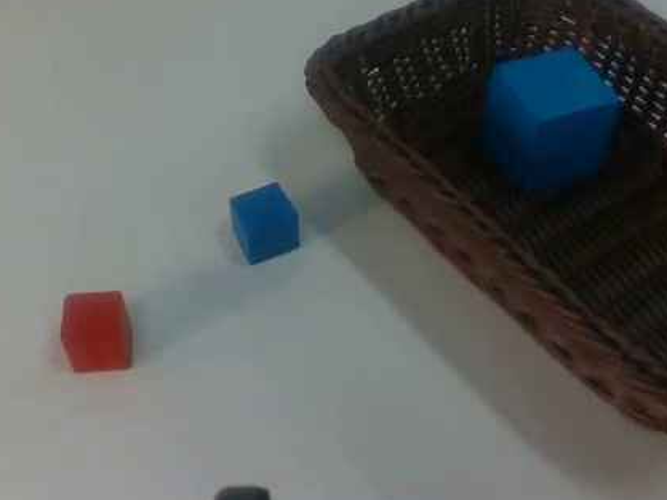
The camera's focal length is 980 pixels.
Operator: Say how far the point at 346,146 is from the point at 626,18. Report lengths in cm. Round it.
Robot: Around 17 cm.
Operator: How far back from the lens is the point at 626,18, in cm? Round it.
Robot: Around 57 cm.
Operator: Is the point at 311,321 nearer to the point the photo was taken from than the point at 218,174?
Robot: Yep.
